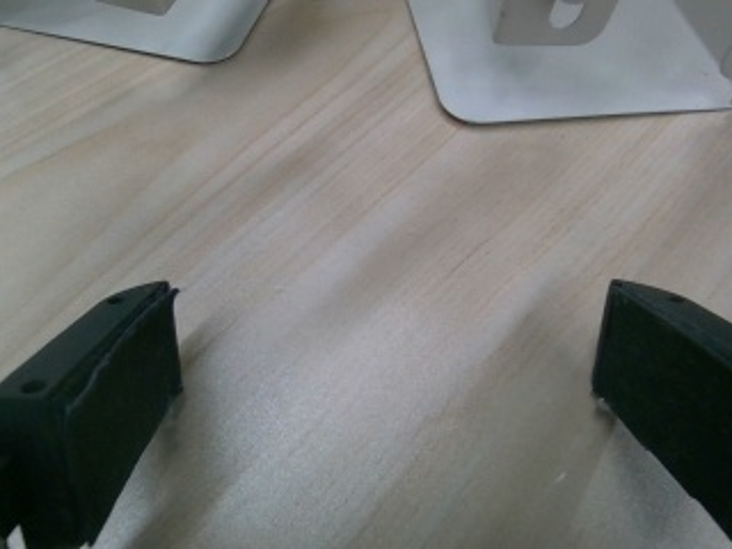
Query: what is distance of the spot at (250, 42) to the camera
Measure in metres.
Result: ~0.149 metres.
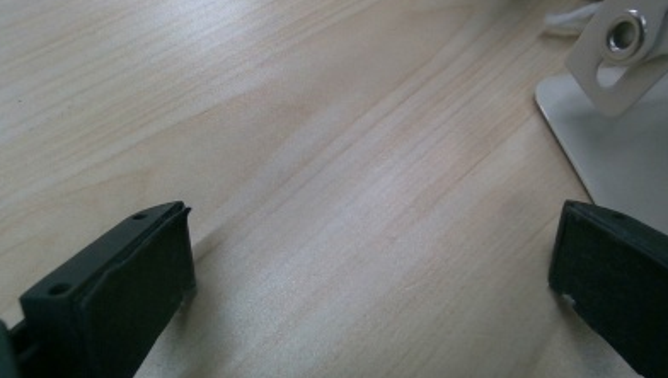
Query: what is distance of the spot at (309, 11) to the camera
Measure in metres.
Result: ~0.147 metres.
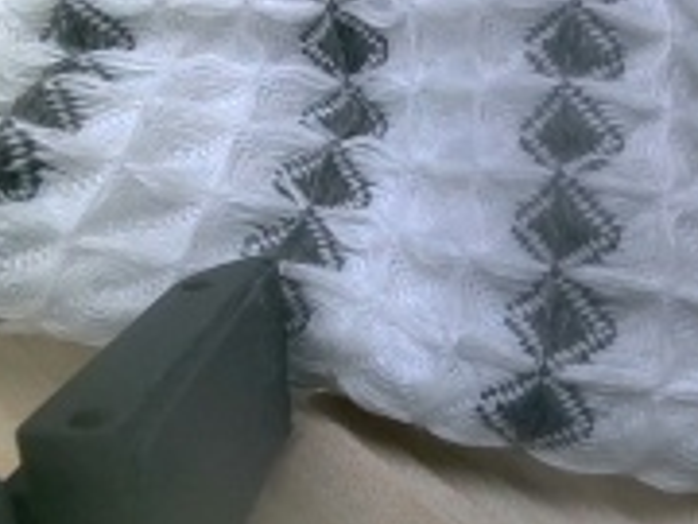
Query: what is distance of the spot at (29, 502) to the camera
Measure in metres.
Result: ~0.066 metres.
